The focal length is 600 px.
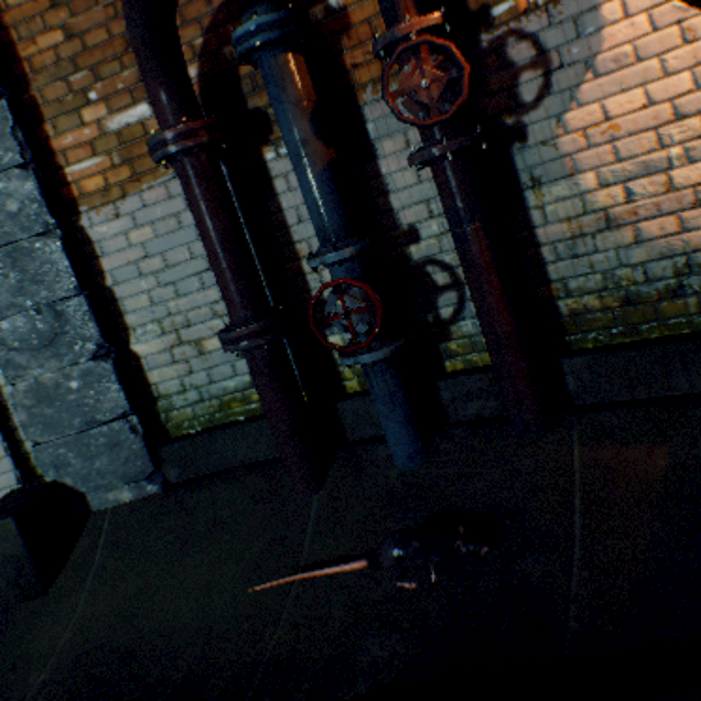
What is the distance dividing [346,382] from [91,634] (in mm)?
1716

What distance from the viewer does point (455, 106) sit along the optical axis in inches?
85.4

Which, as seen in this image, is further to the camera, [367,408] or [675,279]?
[367,408]

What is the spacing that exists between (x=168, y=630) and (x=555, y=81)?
301 cm

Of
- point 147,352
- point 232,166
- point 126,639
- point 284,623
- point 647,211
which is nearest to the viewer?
point 647,211

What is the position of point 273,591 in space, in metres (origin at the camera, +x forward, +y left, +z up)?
(2.90, 0.34, -1.06)

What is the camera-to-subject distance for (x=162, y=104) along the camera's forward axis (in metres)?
2.78

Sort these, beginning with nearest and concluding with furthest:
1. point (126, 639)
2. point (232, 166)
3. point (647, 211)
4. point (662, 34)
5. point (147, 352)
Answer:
point (662, 34) → point (647, 211) → point (126, 639) → point (232, 166) → point (147, 352)

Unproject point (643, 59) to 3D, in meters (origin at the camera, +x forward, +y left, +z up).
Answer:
(2.28, -1.20, 1.19)

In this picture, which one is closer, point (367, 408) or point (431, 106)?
point (431, 106)

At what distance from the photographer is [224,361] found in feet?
11.8

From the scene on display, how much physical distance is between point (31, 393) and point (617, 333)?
3.23 meters

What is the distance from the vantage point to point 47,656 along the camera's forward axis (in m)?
3.09

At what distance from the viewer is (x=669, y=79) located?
2.27 metres

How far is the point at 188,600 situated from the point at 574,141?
9.12 ft

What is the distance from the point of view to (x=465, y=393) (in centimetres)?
311

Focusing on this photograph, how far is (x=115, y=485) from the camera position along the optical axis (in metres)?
3.73

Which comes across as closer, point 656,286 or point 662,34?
point 662,34

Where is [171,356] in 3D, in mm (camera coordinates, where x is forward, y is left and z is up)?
(3667, 1063, -10)

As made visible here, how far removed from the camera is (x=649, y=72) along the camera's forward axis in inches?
90.2

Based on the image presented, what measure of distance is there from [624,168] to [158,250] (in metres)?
2.51

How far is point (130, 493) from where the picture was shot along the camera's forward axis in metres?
3.73

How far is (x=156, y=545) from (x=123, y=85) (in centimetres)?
253
